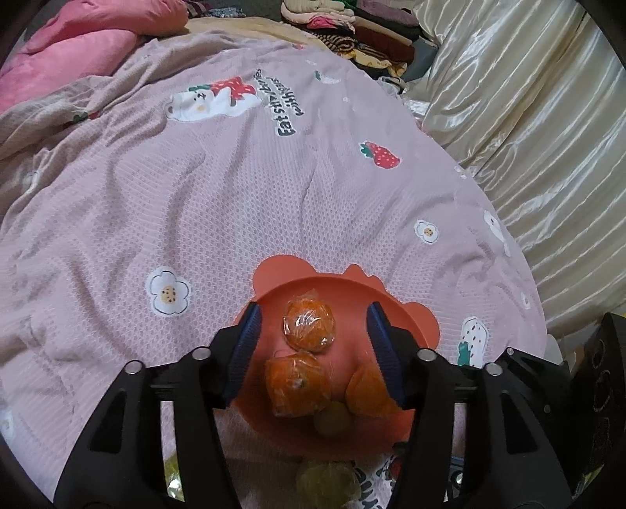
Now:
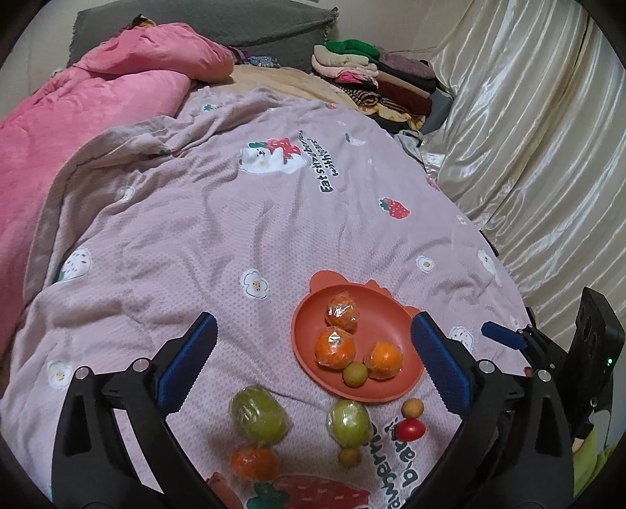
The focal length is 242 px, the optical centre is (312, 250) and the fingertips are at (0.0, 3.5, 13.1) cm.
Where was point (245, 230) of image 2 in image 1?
[158, 203]
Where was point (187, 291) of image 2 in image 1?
[76, 315]
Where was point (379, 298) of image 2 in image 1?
[365, 294]
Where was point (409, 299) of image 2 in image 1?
[409, 288]
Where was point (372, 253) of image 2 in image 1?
[353, 219]
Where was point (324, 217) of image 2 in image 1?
[281, 169]
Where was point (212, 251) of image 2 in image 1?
[108, 245]
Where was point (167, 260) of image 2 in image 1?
[53, 271]
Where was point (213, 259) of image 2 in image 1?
[108, 258]
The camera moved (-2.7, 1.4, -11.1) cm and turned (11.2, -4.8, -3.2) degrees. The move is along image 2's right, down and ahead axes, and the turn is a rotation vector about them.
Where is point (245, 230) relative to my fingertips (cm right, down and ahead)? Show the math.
Same point in image 1: (158, 203)
Lens distortion: too large to triangulate
Estimated depth: about 29.0 cm
Right of the camera: about -8.3 cm
Down from the camera: about -2.5 cm
From the fingertips = (right, down, depth) - fingertips = (-8.3, -2.5, 29.0) - (0.0, 3.5, 13.1) = (-8.3, -6.0, 15.9) cm
Is that point where the fingertips would close? no
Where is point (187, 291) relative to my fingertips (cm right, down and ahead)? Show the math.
Same point in image 1: (76, 315)
Lens distortion: too large to triangulate
Estimated depth: about 20.6 cm
Right of the camera: about -12.0 cm
Down from the camera: about 3.9 cm
From the fingertips = (right, down, depth) - fingertips = (-12.0, 3.9, 20.6) - (0.0, 3.5, 13.1) = (-12.0, 0.4, 7.5) cm
Is that point where the fingertips would close? no
